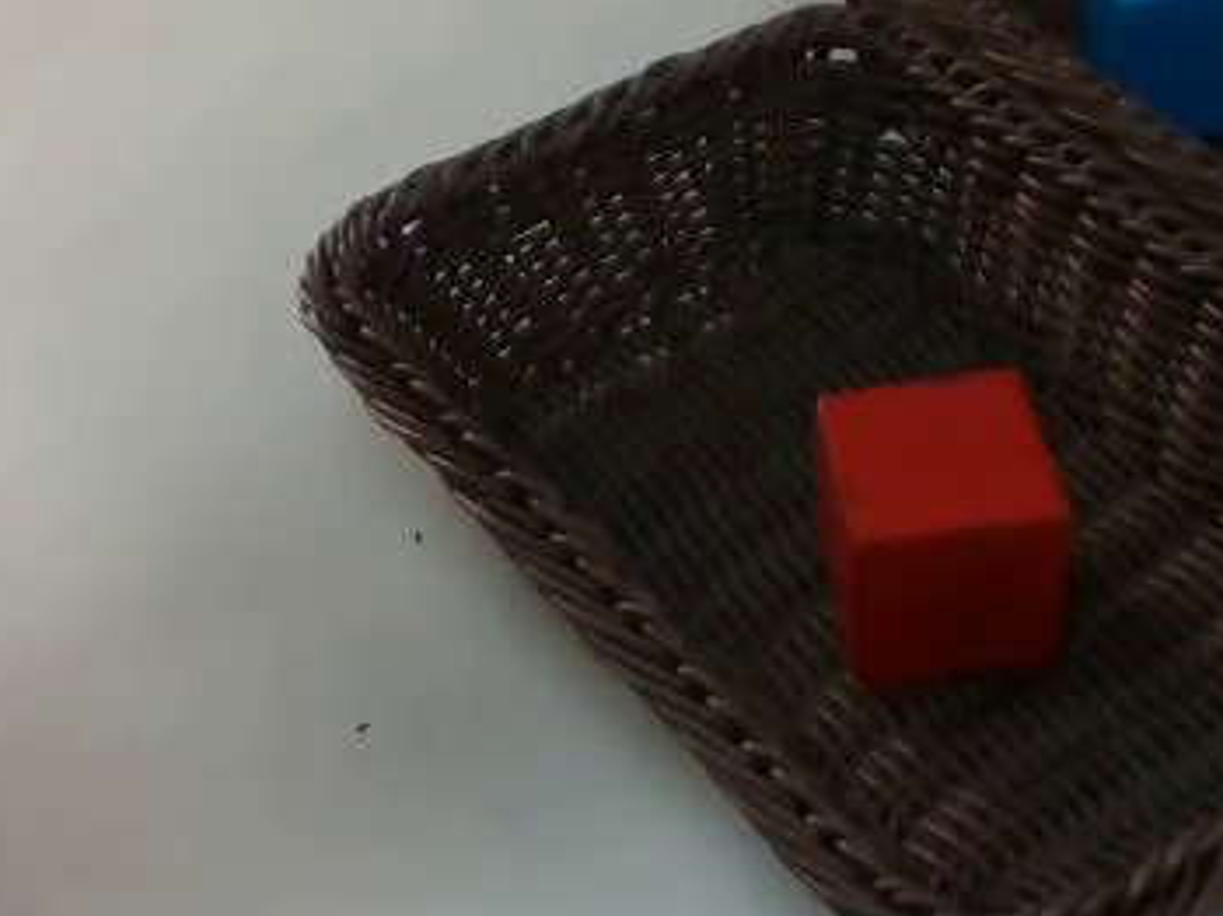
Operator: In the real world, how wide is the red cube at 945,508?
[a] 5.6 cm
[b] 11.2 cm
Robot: a
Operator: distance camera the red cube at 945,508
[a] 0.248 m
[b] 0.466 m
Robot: b
